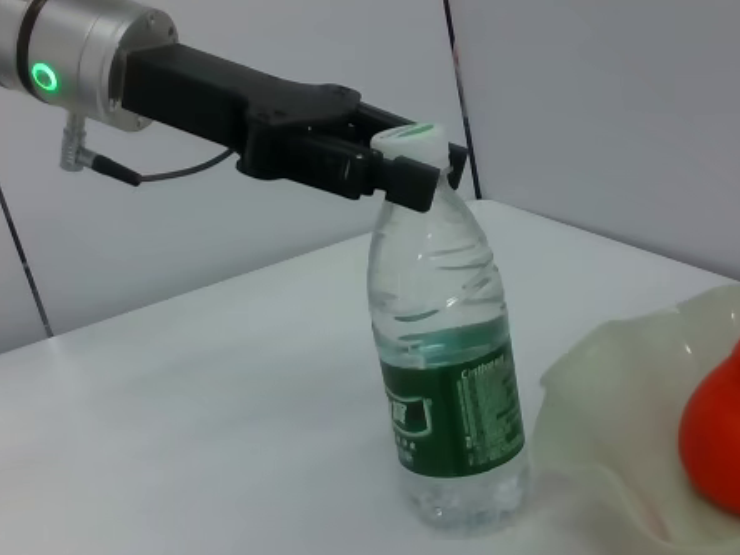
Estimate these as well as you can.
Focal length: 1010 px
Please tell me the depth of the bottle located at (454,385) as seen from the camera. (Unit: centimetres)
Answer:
Close to 43.0 centimetres.
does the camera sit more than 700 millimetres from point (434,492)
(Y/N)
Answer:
N.
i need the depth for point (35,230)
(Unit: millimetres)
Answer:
858 millimetres, roughly.
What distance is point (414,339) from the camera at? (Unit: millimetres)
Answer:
Approximately 427 millimetres.
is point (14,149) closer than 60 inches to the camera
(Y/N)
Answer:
Y.
